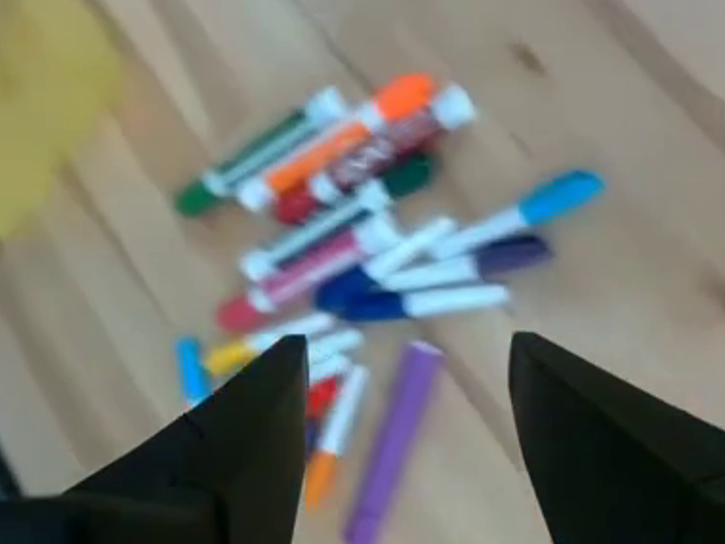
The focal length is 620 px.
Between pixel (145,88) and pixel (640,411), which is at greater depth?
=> Pixel (145,88)
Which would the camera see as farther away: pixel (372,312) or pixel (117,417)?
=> Pixel (117,417)
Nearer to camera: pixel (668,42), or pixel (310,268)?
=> Pixel (668,42)
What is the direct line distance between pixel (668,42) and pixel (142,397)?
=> Roughly 36.7 cm
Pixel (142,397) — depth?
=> Roughly 41.1 cm
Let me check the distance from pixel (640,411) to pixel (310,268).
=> Roughly 27.1 cm
